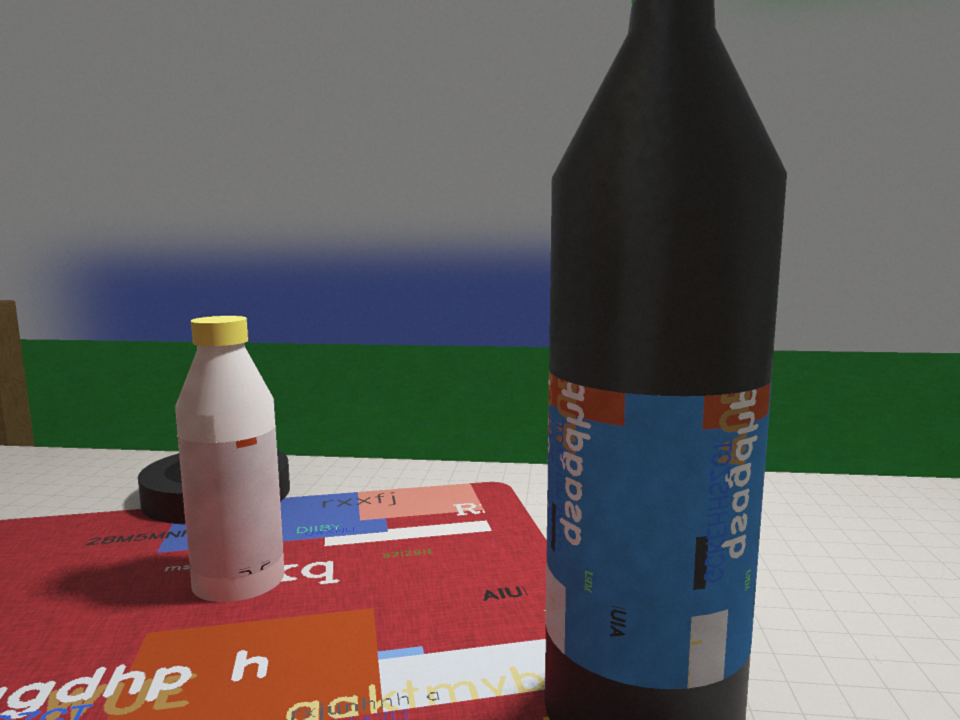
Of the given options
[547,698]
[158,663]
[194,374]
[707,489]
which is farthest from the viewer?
[194,374]

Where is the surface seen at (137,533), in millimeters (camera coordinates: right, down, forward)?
(-244, 123, 498)

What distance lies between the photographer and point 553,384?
28.1 cm

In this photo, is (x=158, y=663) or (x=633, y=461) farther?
(x=158, y=663)

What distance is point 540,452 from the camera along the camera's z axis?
8.479 feet

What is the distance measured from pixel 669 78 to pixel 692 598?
187 mm

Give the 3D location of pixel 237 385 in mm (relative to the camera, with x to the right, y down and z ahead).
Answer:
(-136, 14, 393)

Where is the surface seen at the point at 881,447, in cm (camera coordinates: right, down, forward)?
(150.4, 32.8, 262.0)

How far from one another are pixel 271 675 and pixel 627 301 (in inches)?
9.85

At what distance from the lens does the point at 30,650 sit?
0.361 m

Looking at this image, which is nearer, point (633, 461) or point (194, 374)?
point (633, 461)

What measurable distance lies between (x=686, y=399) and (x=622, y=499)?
0.044 m

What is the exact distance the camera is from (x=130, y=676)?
340 millimetres

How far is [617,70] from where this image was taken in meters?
0.256

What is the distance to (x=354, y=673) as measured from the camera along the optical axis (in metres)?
0.341

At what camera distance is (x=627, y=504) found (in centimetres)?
25.7

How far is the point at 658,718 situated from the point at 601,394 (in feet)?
0.423

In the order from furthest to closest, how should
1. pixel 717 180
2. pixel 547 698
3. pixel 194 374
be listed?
1. pixel 194 374
2. pixel 547 698
3. pixel 717 180

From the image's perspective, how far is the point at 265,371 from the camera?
13.269 feet

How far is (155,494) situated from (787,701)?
430mm

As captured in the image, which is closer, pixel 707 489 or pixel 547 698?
pixel 707 489

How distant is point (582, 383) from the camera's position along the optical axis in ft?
0.857

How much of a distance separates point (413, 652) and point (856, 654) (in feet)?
0.737
